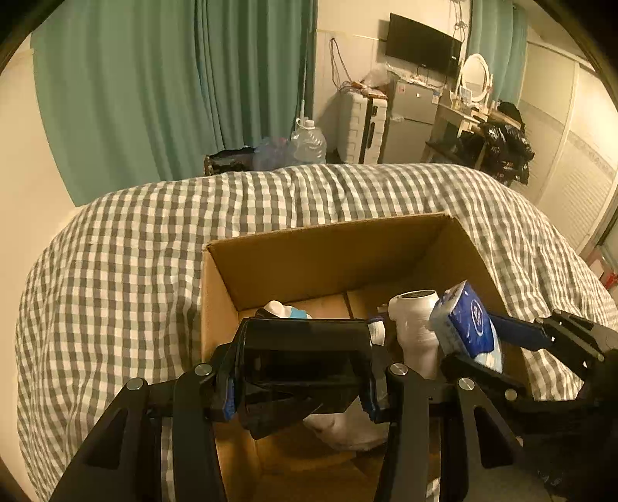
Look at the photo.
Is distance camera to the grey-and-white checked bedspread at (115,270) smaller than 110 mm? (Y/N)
N
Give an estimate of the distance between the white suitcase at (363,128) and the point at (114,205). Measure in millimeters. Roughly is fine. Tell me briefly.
Roughly 1740 mm in a straight line.
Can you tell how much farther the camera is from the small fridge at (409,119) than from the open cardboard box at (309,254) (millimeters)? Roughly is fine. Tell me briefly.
That's about 1263 mm.
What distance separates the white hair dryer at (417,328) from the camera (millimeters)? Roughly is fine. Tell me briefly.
It's about 172 mm away.
